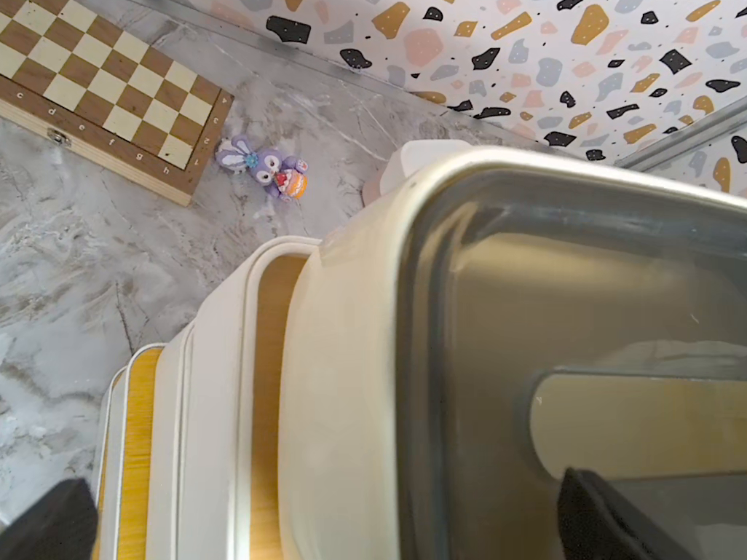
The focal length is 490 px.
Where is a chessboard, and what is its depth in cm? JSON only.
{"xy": [10, 45], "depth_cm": 41.3}
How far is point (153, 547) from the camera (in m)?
0.198
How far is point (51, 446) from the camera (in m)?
0.363
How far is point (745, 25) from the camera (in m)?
0.616
